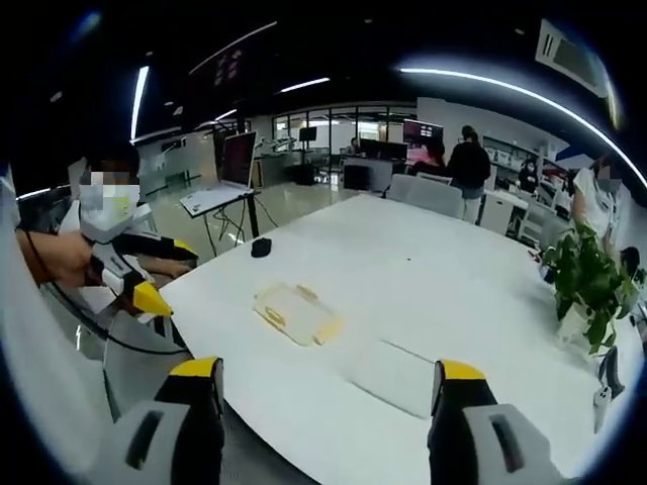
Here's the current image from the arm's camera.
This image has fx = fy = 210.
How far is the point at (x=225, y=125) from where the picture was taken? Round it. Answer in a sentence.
I'd say 4.7 metres.
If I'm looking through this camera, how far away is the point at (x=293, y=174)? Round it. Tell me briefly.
5.1 metres from the camera.
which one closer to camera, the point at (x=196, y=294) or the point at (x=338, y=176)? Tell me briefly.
The point at (x=196, y=294).
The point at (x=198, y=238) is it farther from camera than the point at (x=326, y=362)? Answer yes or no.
yes
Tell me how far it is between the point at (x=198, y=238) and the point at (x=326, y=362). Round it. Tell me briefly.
Just about 2.7 metres.
